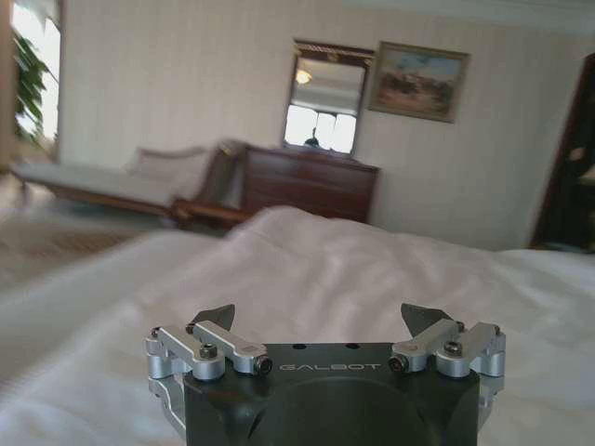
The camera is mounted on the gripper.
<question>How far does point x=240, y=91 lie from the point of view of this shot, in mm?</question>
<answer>Estimated at 3477 mm.</answer>
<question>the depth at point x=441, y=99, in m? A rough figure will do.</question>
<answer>Depth: 3.31 m.</answer>
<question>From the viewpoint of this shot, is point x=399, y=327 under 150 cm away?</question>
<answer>Yes.</answer>
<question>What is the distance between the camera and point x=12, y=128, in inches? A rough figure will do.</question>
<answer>I'd estimate 159 in.</answer>
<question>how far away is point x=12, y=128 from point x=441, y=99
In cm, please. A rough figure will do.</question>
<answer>My estimate is 454 cm.</answer>
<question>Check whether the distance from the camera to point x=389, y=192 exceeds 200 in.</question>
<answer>No.</answer>
